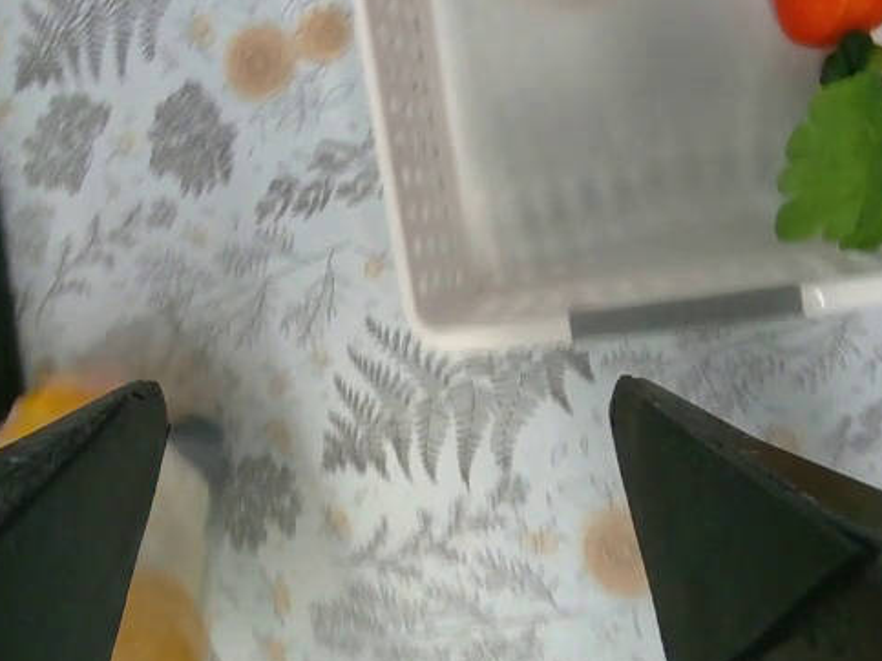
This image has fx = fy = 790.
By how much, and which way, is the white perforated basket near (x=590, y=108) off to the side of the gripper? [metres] 0.093 metres right, approximately.
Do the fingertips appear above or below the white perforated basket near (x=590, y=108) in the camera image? The fingertips appear below the white perforated basket near (x=590, y=108) in the camera image.
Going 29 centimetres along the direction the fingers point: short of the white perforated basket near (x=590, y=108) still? no
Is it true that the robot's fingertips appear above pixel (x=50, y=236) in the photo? No.
